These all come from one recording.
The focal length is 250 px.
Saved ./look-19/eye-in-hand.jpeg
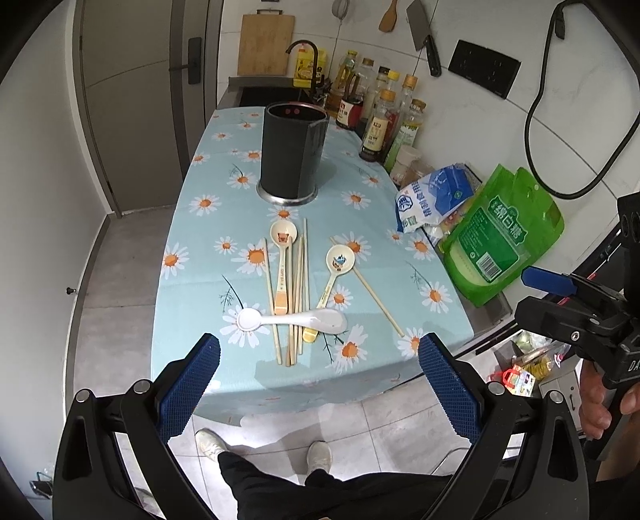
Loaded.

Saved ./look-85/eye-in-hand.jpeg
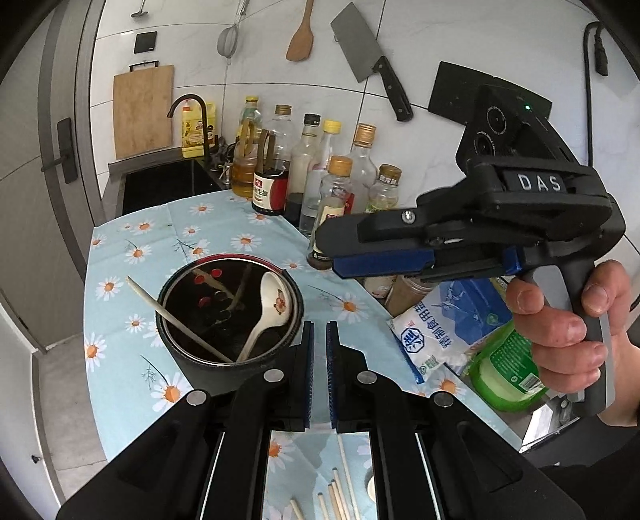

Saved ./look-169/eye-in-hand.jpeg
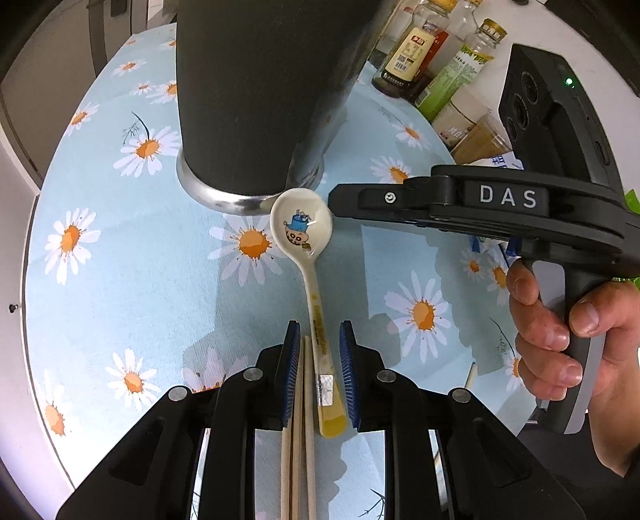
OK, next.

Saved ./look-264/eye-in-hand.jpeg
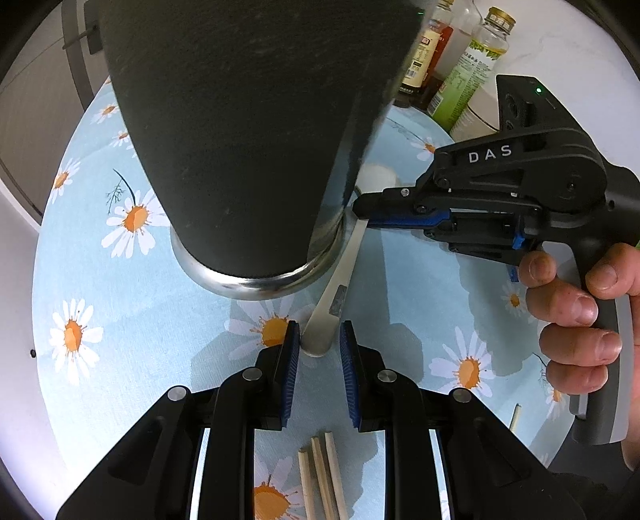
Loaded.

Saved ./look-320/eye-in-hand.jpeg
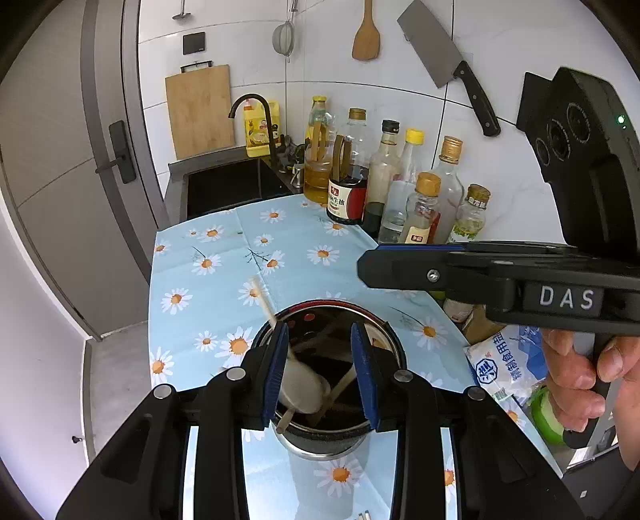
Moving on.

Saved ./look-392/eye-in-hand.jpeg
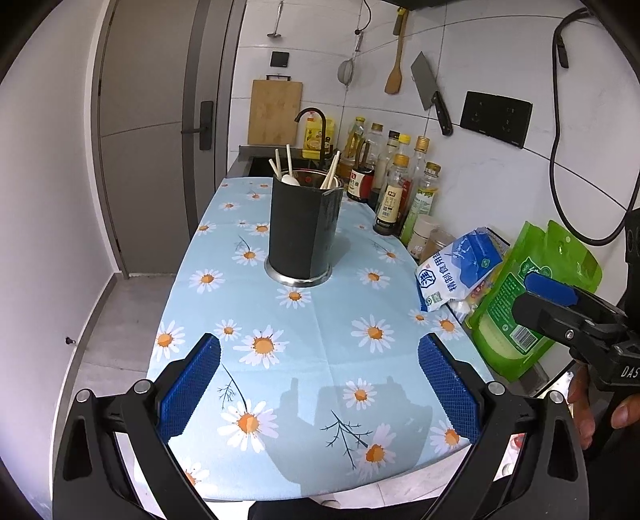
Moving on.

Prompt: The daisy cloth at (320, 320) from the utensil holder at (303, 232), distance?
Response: 13 cm

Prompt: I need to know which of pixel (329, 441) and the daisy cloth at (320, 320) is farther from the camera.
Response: the daisy cloth at (320, 320)

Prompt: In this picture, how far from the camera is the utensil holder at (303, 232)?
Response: 35 cm

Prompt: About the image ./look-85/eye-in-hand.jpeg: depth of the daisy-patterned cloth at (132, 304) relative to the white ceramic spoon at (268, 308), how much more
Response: 10 cm

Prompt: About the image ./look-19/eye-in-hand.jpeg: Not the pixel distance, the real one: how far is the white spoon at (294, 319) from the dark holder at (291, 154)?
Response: 25 cm

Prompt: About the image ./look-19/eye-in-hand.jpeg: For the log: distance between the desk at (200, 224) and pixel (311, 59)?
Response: 112 cm

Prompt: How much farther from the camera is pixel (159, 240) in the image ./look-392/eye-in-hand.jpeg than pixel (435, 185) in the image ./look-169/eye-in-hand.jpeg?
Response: 133 cm

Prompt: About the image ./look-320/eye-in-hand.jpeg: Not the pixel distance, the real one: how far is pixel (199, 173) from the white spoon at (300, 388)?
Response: 96 cm

